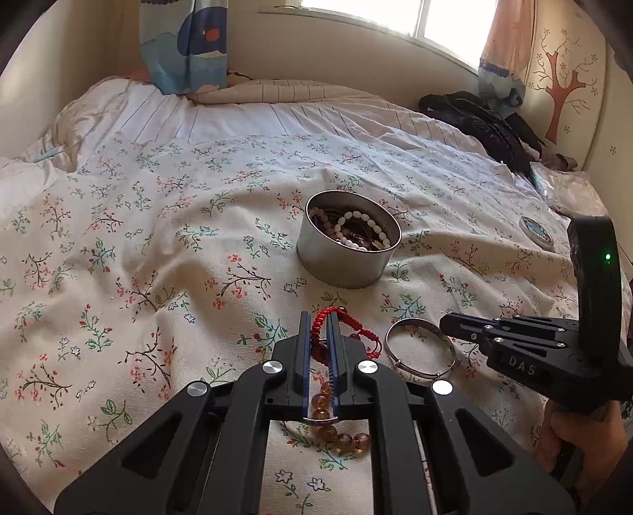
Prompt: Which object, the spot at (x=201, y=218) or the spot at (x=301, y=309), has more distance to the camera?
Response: the spot at (x=201, y=218)

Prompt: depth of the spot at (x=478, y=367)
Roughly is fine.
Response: 16 cm

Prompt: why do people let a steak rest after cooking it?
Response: resting helps the meat hold on to more of its juices when you cut it.

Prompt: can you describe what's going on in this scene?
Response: a black gripper is reaching over a bed covered with a floral sheet, with some bracelets between and near its jaws. a round metal tin with beaded jewellery in it sits further back, and a hand is holding another black device on the right. there's a bright window with curtains behind the bed.

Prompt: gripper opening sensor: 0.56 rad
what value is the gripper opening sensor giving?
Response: 0.56 rad

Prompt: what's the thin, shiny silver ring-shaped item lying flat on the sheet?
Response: it looks like a metal bangle.

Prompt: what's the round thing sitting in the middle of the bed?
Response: a metal tin holding beaded jewellery

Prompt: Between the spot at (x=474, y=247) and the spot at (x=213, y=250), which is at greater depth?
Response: the spot at (x=474, y=247)

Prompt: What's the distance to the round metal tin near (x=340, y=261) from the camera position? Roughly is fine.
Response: 21 cm

